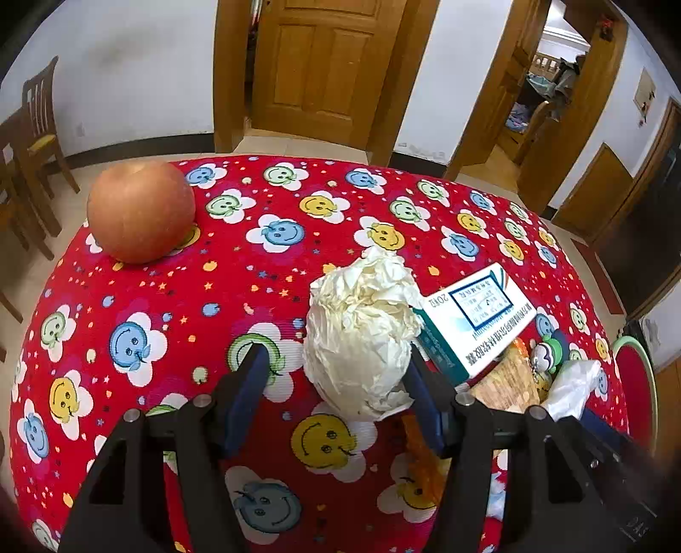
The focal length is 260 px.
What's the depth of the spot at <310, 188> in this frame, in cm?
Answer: The camera is 20.7 cm from the spot at <310, 188>.
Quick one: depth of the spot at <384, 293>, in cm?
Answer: Looks like 9.9 cm.
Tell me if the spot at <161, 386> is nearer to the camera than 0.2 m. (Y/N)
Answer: Y
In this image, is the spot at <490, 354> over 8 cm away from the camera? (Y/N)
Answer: Y
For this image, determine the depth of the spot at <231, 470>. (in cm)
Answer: The depth is 8.4 cm.
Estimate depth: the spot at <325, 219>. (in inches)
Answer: Close to 7.3 in.
